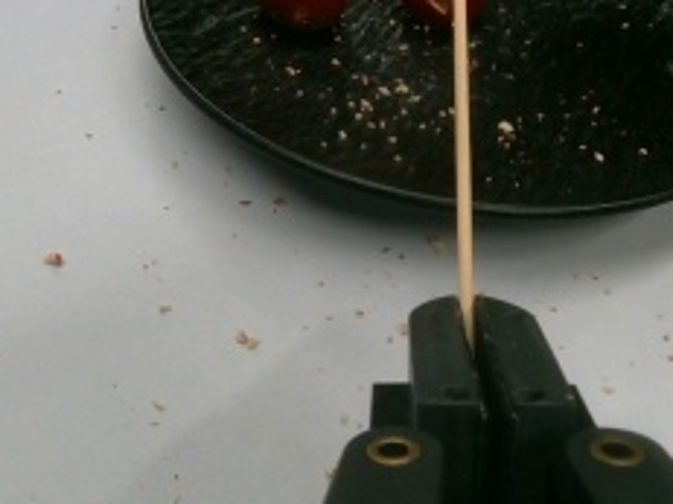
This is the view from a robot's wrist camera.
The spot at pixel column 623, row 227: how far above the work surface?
~0.000 meters

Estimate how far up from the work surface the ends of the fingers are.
~0.033 meters

